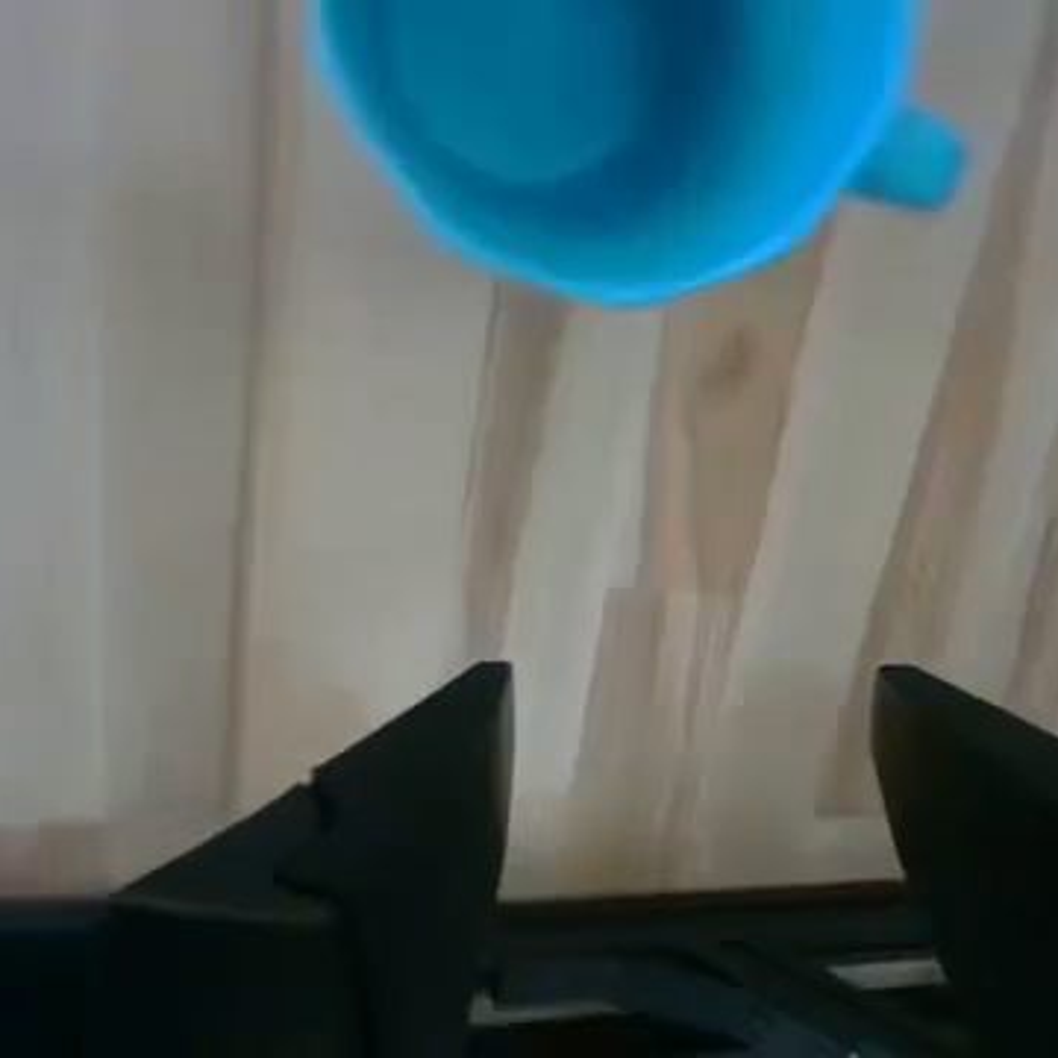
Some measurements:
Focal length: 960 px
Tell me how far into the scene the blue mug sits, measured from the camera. 217 millimeters.
